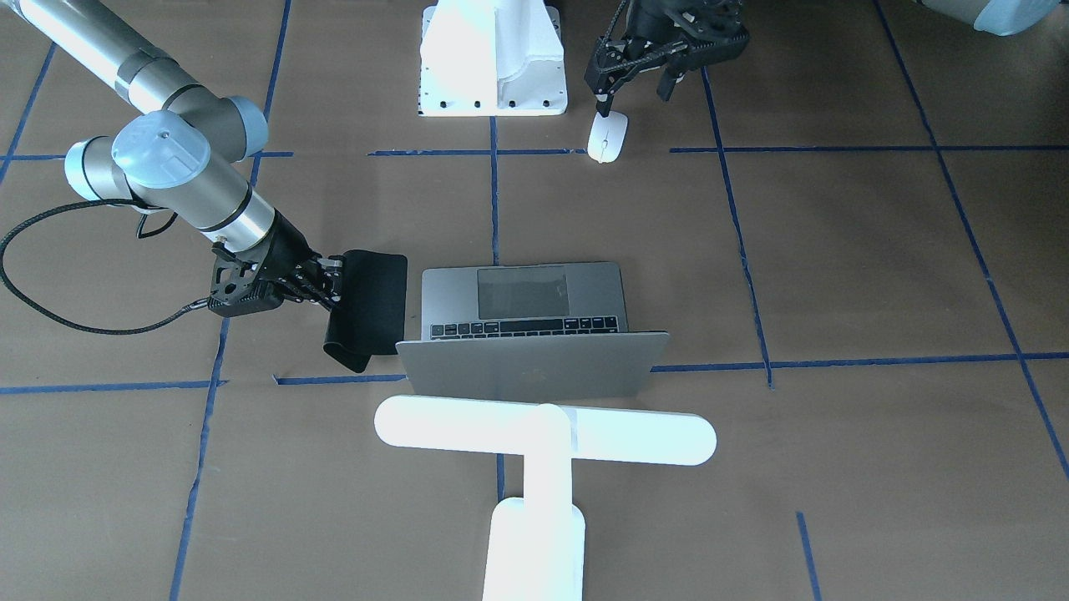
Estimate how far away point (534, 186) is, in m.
0.972
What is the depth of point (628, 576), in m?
0.732
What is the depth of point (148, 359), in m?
0.817
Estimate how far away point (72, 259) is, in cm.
88.0
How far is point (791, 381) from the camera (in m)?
0.849
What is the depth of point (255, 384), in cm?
81.4
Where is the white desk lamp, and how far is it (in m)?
(536, 544), 0.421 m
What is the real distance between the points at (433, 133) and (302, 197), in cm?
24.7
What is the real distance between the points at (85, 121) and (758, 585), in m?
1.269
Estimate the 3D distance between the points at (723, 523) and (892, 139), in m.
0.774
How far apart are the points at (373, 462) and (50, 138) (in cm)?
79.4
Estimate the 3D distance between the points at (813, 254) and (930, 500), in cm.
39.3
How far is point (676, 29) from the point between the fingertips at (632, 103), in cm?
13.8
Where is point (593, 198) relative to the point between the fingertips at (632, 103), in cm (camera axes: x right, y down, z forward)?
-2.8, 7.8, 22.8
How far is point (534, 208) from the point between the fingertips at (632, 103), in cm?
27.1
